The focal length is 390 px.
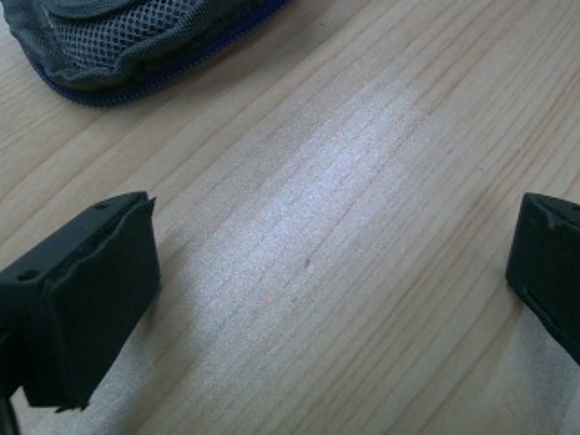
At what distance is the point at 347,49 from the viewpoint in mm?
129

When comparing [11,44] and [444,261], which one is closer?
[444,261]

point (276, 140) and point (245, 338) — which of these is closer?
point (245, 338)

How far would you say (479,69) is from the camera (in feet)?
0.410

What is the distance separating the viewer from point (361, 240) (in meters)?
0.103

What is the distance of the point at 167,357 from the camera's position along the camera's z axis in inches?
3.65

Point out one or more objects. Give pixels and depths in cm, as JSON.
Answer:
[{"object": "case", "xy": [122, 42], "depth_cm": 11.1}]

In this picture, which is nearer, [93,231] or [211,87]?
[93,231]

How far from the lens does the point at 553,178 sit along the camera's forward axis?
4.26 inches

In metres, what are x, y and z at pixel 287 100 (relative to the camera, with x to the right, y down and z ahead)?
(-0.001, -0.036, 0.122)

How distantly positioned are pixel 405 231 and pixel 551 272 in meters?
0.036

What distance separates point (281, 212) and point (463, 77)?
75 mm

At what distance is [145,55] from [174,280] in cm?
6.2

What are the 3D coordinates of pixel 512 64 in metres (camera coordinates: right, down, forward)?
(0.073, -0.051, 0.125)

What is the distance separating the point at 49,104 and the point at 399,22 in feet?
0.383

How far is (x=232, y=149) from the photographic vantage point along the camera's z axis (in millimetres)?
115

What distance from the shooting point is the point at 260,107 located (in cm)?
12.1

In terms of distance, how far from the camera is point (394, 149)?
0.113 meters
